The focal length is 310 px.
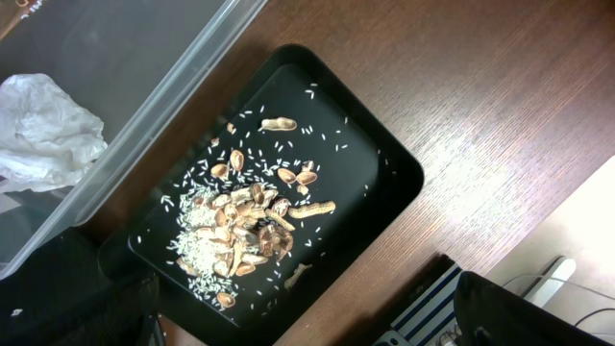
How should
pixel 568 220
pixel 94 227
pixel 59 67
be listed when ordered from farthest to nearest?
1. pixel 568 220
2. pixel 94 227
3. pixel 59 67

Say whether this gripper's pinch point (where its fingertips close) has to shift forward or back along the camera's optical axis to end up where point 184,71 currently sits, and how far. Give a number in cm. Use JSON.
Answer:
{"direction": "forward", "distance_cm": 12.2}

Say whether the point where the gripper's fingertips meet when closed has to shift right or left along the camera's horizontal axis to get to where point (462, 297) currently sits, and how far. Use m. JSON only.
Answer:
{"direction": "right", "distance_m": 0.046}

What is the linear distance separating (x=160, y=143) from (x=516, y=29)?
0.383m

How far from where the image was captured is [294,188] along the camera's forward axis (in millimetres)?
324

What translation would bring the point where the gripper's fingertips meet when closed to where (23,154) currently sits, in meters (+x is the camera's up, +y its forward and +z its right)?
(0.047, 0.116, -0.192)

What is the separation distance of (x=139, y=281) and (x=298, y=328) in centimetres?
31.5

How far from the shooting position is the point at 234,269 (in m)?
0.329

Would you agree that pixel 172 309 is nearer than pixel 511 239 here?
Yes

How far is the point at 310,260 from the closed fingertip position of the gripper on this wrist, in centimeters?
25.4

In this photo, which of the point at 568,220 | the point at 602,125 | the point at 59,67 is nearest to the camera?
the point at 59,67

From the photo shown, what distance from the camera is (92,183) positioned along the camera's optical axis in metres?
0.226

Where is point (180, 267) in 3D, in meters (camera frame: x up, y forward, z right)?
(-0.100, 0.324, -0.130)

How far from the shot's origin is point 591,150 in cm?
35.9

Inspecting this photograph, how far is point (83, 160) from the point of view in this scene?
9.51 inches

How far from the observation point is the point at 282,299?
1.132 ft

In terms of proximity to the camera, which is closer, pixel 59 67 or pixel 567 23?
pixel 59 67

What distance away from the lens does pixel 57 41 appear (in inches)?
10.89

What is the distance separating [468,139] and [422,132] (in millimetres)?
55

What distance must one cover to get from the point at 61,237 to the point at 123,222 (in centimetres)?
5.8

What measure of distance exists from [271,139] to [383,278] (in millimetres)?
204

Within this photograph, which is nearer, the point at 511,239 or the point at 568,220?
the point at 511,239

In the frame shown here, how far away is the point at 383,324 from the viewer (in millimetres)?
361

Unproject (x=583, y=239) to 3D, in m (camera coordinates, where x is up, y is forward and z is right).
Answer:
(-0.280, 1.278, 1.155)

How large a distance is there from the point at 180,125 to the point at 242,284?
179mm

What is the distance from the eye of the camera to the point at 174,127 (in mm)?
303

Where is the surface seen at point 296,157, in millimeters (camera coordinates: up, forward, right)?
(15, 319, -8)
